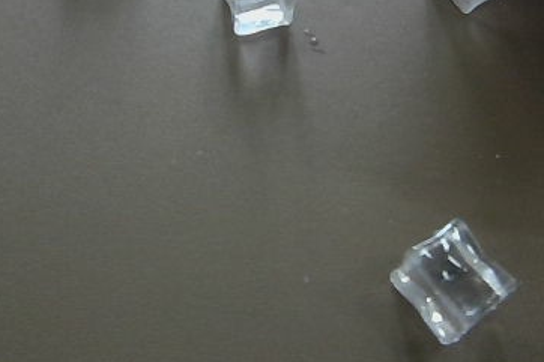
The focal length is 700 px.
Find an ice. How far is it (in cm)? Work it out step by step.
Position in the image: (445, 277)
Endpoints: (418, 243), (483, 317)
Size in the image = sqrt((483 - 418)^2 + (317 - 243)^2) = 98 px
Actual size: about 2.6 cm
Distance = focal length * actual size / size in the image = 700 * 2.6 / 98 = 18.6 cm
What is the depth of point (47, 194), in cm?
20.0
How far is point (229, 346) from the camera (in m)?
0.182
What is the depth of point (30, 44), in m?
0.230
